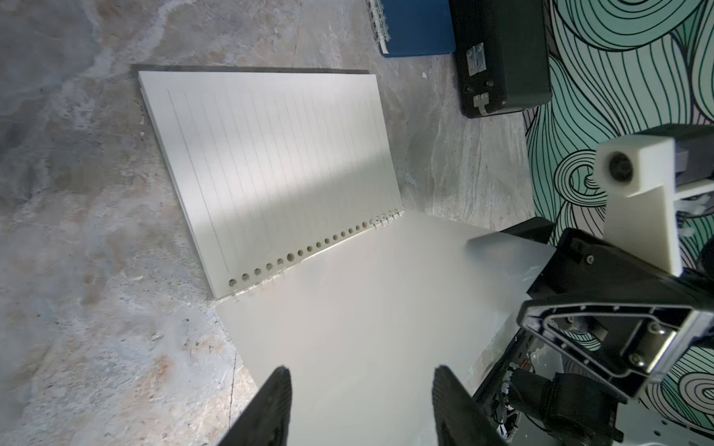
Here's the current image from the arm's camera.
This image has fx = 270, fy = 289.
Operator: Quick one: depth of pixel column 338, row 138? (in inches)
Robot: 10.5 inches
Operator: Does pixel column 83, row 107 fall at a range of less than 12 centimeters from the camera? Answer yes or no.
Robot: no
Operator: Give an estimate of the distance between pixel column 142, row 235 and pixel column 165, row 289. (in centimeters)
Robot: 3.6 centimeters
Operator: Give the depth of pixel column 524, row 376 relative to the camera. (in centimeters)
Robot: 45.5 centimeters
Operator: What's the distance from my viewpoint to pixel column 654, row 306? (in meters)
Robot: 0.141 meters
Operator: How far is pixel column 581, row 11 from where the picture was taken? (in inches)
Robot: 19.0 inches
